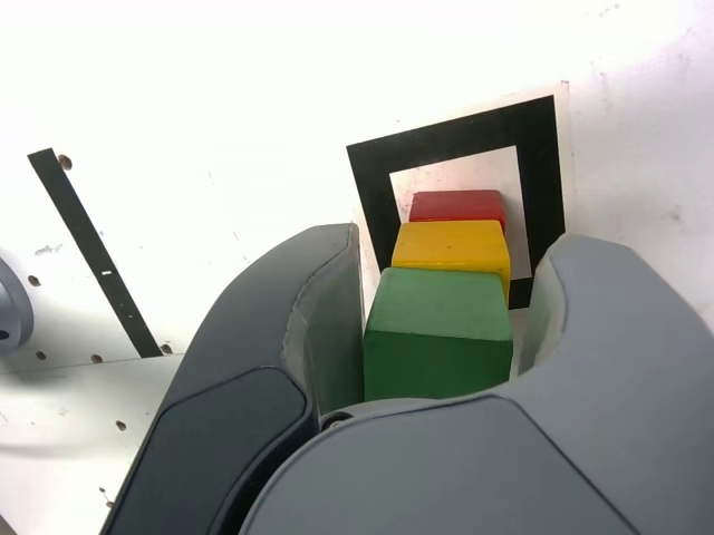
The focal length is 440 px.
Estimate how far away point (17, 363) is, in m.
0.344
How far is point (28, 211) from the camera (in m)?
0.276
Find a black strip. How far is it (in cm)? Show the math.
Pixel: (46, 164)
Opposite edges: (39, 152), (153, 355)
Size in pixels = sqrt((153 - 39)^2 + (355 - 152)^2) = 233 px
Real size: about 14.8 cm
Distance from the camera = focal length * real size / size in pixels = 440 * 14.8 / 233 = 27.9 cm
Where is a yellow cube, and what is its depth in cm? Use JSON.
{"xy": [450, 245], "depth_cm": 15.9}
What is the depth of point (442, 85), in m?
0.198
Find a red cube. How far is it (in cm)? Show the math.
Pixel: (474, 205)
Opposite edges: (413, 201), (503, 211)
Size in pixels = sqrt((503 - 413)^2 + (211 - 201)^2) = 91 px
Real size: about 4.2 cm
Distance from the camera = focal length * real size / size in pixels = 440 * 4.2 / 91 = 20.3 cm
